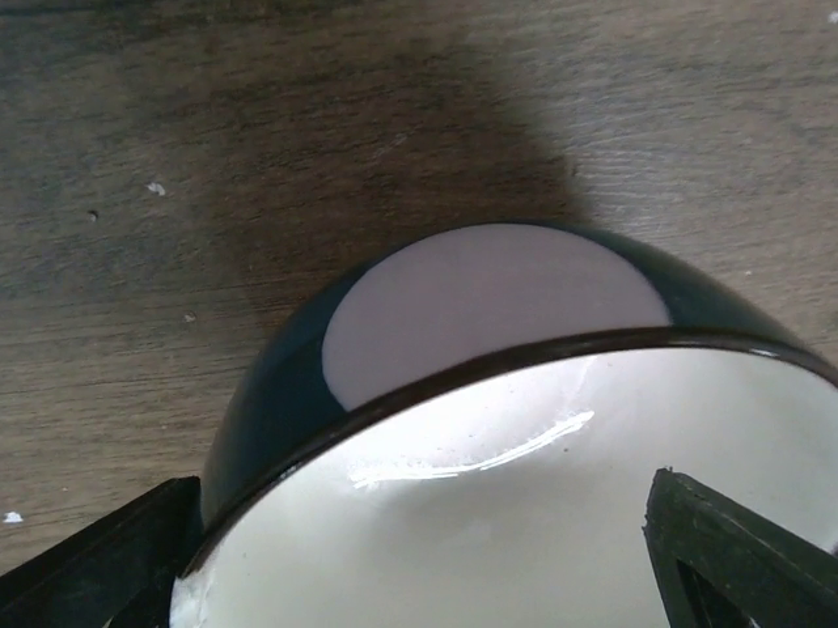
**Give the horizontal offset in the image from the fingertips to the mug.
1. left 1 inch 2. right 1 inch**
2

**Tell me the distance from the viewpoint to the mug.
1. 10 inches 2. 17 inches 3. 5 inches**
3

